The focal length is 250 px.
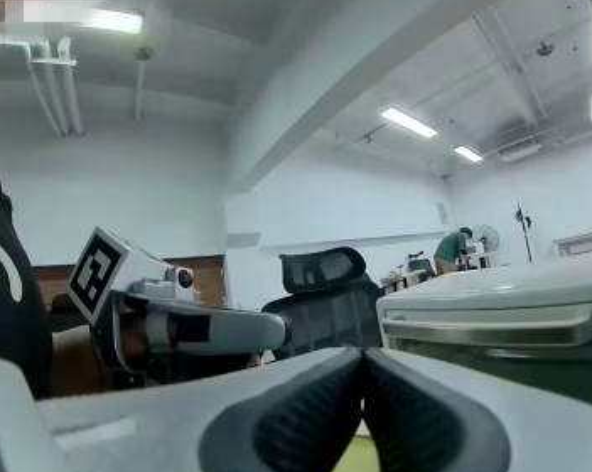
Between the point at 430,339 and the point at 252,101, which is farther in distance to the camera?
the point at 252,101

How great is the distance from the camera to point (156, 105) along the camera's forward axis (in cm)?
278.3

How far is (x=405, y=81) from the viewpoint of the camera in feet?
9.450

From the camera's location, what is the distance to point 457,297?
30.1 cm

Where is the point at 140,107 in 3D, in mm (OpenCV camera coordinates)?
(-1928, -1477, 2756)

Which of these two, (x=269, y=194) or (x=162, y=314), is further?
(x=269, y=194)

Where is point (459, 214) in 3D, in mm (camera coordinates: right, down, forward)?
(3970, -499, 5312)

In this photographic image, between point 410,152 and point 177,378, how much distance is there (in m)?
5.375

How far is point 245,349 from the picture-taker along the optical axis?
17.4 cm

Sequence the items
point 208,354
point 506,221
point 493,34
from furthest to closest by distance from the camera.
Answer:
point 506,221 → point 493,34 → point 208,354

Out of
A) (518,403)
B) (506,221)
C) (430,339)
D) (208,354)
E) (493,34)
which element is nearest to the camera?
(518,403)

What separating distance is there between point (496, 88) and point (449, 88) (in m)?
0.922

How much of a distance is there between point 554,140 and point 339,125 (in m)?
4.602

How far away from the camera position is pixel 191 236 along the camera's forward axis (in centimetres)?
298.5

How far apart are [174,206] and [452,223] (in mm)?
5783

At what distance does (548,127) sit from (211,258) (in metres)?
6.600

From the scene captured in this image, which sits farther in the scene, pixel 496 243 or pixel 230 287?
pixel 496 243

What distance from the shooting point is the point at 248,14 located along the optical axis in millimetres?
1966

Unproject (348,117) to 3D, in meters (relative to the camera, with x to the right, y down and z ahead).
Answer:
(0.735, -1.822, 3.568)

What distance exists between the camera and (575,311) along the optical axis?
15.7cm

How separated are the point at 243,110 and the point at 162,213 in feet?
4.774

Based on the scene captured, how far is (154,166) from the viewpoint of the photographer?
2.885 metres

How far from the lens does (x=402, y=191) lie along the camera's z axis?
15.559 ft
